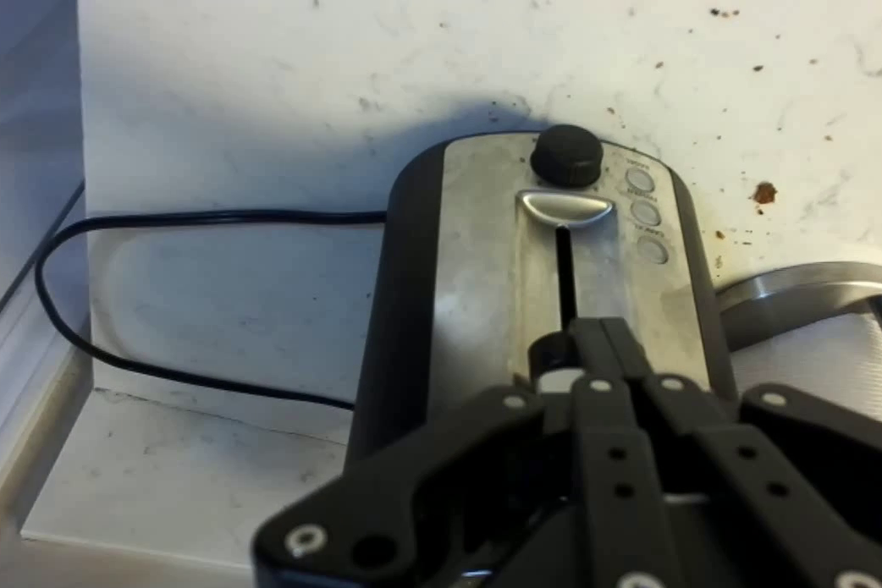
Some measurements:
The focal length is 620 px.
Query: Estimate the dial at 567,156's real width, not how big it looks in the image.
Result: around 2.7 cm
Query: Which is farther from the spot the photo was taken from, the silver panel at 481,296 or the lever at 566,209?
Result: the lever
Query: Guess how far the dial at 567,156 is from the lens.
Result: around 23.4 cm
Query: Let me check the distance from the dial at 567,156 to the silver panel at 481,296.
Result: around 7.0 cm
